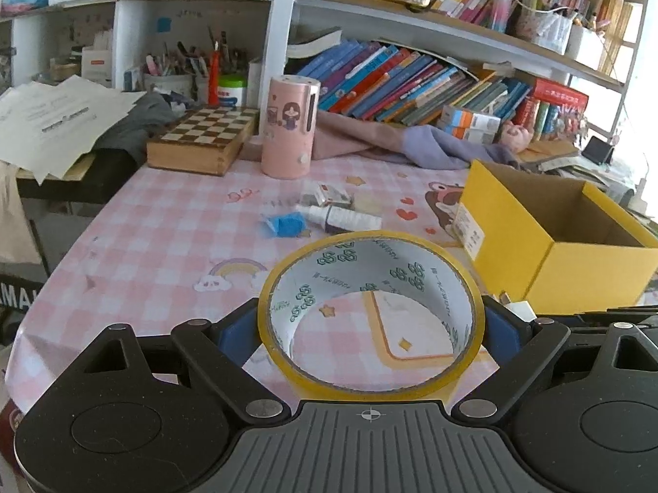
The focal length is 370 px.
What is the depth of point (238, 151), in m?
0.649
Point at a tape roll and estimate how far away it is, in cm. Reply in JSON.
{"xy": [401, 264], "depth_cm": 15.9}
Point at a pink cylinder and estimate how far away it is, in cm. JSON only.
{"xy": [293, 96], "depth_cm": 53.6}
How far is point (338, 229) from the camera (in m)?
0.483
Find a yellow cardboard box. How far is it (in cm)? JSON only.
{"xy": [543, 239], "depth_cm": 34.6}
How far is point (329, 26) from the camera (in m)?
0.916
